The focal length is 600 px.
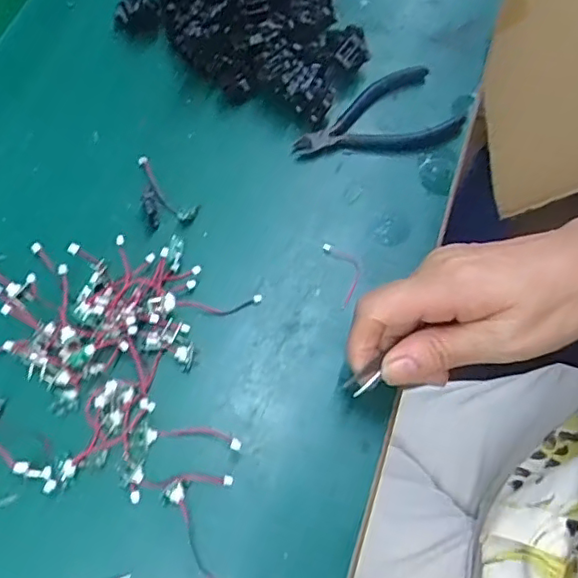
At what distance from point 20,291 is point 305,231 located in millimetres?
180

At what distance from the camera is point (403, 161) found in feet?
1.394

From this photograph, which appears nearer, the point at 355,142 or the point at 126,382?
the point at 126,382

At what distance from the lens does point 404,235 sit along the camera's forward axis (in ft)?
1.307

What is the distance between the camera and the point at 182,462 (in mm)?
326

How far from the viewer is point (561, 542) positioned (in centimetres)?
38.2

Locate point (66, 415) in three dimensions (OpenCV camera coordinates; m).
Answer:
(-0.123, 0.070, 0.330)

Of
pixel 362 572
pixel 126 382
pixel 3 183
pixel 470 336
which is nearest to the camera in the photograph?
pixel 470 336

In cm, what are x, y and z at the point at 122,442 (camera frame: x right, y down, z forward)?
(-9.0, 8.3, 32.5)

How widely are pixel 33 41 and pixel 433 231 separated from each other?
1.071 feet

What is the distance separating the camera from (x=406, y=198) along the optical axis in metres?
0.412

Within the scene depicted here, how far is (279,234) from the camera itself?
0.388 meters

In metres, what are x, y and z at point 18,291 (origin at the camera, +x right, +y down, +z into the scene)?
(-0.163, 0.001, 0.357)

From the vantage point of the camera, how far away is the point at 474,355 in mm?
296

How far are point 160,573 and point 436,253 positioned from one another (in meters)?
0.213

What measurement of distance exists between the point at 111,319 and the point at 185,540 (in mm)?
124

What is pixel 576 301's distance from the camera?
0.955ft

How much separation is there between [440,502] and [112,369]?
0.308 meters

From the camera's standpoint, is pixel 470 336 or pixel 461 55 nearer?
pixel 470 336

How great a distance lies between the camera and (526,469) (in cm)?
43.3

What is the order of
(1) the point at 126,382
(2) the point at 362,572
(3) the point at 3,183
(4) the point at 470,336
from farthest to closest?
(2) the point at 362,572 → (3) the point at 3,183 → (1) the point at 126,382 → (4) the point at 470,336

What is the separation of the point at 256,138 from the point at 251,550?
25.9 cm

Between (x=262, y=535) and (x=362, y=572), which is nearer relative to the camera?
(x=262, y=535)
